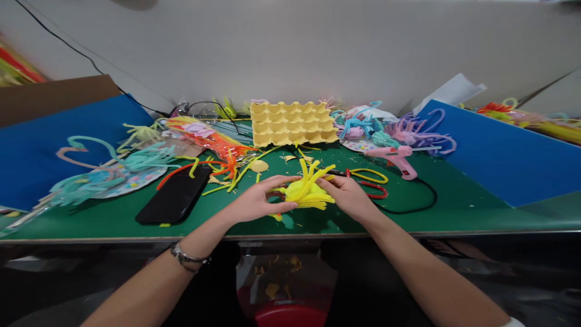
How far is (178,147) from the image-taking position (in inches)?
15.92

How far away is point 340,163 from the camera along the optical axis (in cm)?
39.1

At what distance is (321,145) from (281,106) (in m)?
0.219

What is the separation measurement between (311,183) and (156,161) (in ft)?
1.280

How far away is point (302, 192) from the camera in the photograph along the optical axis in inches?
7.55

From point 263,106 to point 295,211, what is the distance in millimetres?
427

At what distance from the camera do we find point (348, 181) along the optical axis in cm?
22.2

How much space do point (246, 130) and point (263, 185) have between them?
38.8 centimetres

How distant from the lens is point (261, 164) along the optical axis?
358 mm

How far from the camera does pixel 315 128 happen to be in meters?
0.457

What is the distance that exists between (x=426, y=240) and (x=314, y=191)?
867 mm

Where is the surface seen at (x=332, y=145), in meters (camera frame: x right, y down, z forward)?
(0.150, -0.073, 0.465)

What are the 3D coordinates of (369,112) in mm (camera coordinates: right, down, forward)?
(263, -210, 456)

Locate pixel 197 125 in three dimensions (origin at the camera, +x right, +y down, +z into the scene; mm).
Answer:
(-262, -146, 429)

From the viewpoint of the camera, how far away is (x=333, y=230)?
9.66 inches

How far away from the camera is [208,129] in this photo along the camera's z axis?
414mm

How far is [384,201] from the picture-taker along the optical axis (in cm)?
29.5

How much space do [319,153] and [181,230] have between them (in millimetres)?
381
